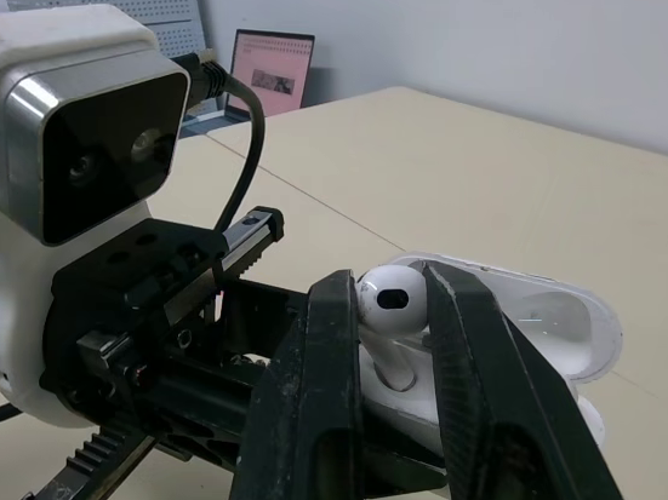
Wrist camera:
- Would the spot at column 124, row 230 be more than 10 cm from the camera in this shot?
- yes
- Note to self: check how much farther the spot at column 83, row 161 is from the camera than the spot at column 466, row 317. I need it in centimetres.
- roughly 3.0 cm
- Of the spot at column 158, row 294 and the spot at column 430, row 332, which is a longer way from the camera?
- the spot at column 158, row 294
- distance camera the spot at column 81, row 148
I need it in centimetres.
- roughly 10.0 cm
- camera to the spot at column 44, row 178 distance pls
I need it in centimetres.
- roughly 9.6 cm
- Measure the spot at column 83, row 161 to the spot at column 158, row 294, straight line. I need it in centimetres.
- roughly 3.7 cm
